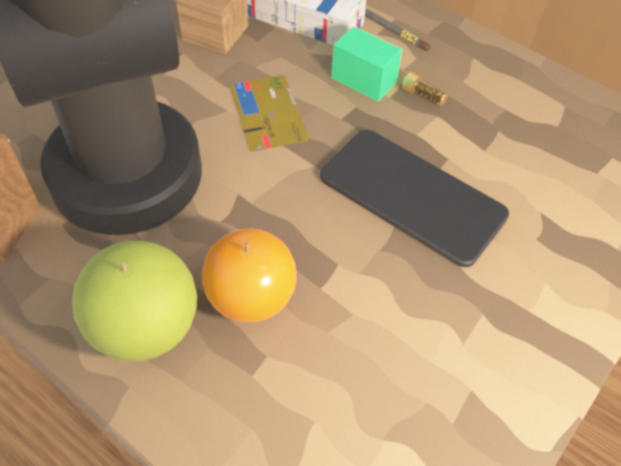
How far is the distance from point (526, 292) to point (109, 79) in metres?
0.337

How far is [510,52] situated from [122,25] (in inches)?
16.31

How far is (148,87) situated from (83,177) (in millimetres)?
95

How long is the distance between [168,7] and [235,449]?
28.2cm

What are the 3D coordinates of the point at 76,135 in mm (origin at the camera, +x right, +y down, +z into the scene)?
(-166, -69, 490)

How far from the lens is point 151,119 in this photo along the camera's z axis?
507 mm

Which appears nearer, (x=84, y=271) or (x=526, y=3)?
(x=84, y=271)

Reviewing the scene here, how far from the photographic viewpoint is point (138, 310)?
0.431 m

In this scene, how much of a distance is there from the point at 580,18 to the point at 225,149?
0.562 meters

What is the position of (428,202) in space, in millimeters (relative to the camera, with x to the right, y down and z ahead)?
(96, -25, 562)

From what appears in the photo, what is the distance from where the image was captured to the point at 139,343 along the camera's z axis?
1.438 feet

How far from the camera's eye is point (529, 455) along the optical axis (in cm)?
45.4

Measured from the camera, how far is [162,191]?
527 mm

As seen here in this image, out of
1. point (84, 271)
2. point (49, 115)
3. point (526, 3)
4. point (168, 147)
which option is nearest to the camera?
point (84, 271)

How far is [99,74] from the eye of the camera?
432 millimetres

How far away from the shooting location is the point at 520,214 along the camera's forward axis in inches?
22.35

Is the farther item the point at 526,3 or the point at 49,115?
the point at 526,3

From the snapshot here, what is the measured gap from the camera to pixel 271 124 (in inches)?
24.27

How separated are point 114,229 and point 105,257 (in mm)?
89

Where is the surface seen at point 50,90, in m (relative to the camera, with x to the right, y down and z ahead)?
(-0.161, -0.088, 0.428)

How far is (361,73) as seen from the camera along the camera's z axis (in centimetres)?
62.4

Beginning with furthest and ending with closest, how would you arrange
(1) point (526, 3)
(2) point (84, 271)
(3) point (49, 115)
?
(1) point (526, 3) > (3) point (49, 115) > (2) point (84, 271)
